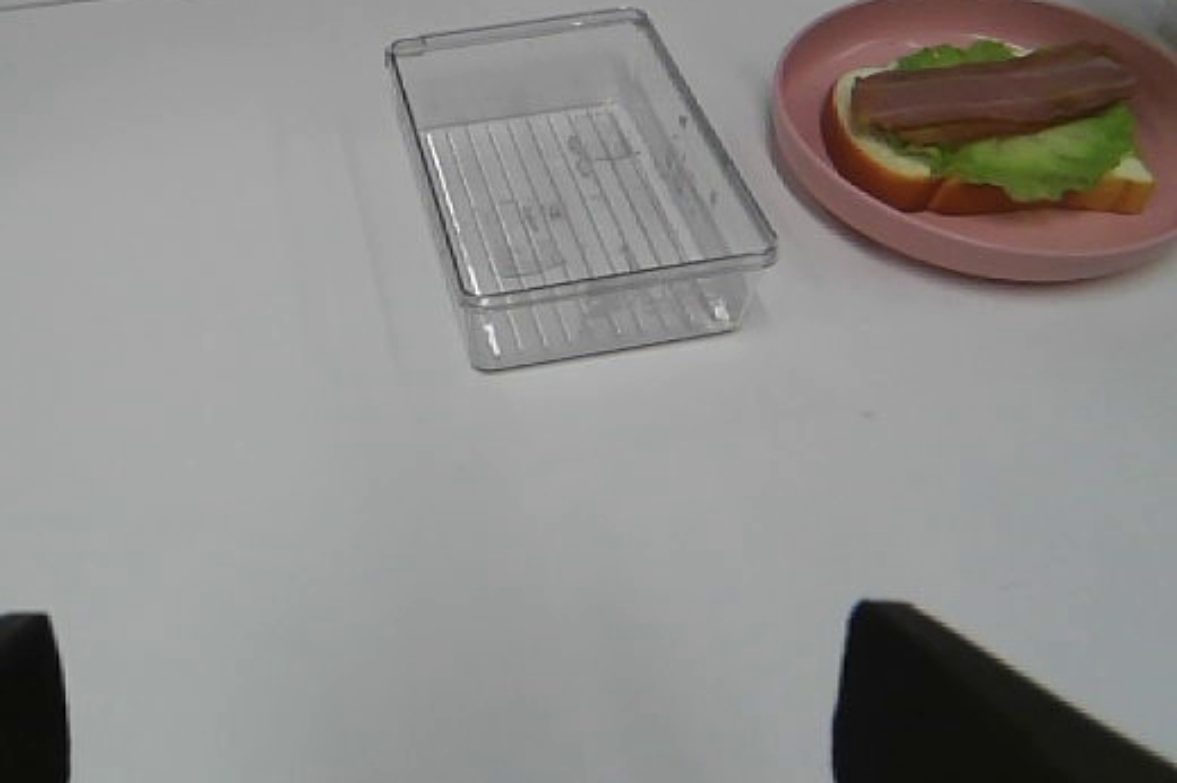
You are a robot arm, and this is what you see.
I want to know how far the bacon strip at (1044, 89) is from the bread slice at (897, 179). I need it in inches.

About 3.1 in

